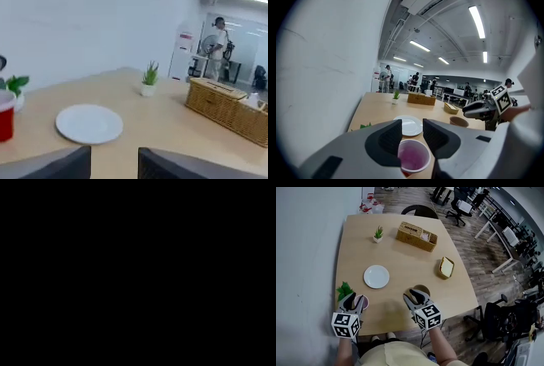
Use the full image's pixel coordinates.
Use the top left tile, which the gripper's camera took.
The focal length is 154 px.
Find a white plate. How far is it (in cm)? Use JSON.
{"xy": [89, 122], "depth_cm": 36.4}
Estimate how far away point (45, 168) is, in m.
0.07
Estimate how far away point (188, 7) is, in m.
2.92
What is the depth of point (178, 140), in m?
0.33
